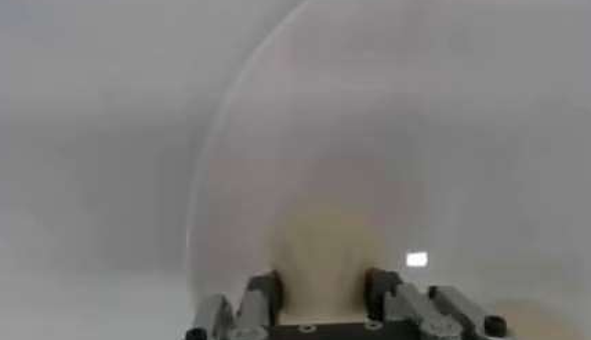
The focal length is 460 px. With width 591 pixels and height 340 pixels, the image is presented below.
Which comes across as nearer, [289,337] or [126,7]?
[289,337]

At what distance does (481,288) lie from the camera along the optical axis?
26.0 cm

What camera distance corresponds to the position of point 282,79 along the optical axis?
25.9 centimetres

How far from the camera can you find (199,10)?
26.3cm

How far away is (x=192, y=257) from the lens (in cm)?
25.9

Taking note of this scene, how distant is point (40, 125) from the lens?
26.2 centimetres

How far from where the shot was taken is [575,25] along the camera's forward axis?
252mm

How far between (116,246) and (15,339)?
8.0cm

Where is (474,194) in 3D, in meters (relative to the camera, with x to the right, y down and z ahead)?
(0.103, 0.014, 0.260)

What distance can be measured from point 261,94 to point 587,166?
7.55 inches

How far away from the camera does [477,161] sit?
260mm

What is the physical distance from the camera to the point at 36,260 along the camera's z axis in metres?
0.261

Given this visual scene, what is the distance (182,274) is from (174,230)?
0.026 metres

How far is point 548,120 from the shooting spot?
0.257 meters

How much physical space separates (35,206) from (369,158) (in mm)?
194

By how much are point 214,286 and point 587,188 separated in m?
0.222

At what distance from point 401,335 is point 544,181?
0.156 meters

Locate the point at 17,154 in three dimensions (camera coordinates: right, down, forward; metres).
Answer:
(-0.160, -0.009, 0.261)

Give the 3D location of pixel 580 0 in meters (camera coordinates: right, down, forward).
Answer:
(0.159, -0.095, 0.252)

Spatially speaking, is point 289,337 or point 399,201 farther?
point 399,201
